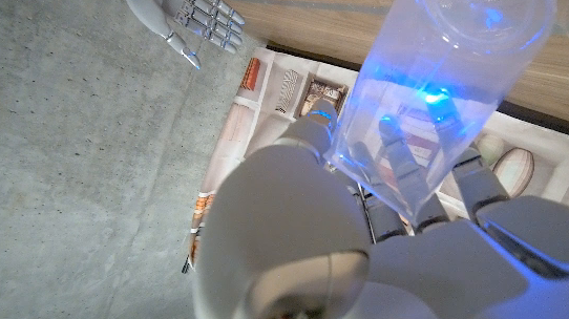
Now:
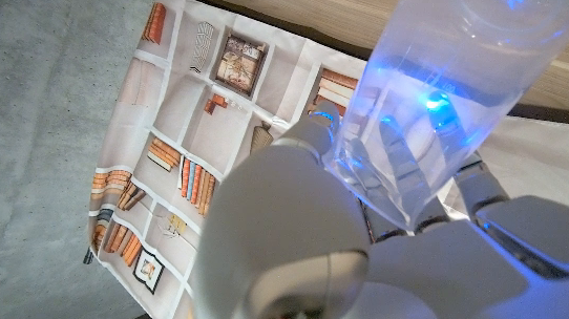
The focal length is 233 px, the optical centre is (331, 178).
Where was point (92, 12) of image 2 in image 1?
[206, 69]
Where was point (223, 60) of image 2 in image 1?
[306, 101]
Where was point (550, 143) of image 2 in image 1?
out of view
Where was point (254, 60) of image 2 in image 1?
[334, 100]
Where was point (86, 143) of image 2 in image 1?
[190, 171]
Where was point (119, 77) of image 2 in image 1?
[217, 117]
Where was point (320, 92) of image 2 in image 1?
hidden
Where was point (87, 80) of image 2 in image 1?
[196, 121]
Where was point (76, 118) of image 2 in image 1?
[186, 151]
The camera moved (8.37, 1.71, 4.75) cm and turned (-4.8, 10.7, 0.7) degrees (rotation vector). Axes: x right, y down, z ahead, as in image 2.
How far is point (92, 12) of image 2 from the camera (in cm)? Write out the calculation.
Match in image 1: (206, 69)
Lens distortion: small, but non-square pixels can throw off triangulation
Depth ≈ 71.2 cm
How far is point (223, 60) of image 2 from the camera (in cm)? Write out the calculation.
Match in image 1: (306, 101)
Lens distortion: small, but non-square pixels can throw off triangulation
Depth ≈ 65.0 cm
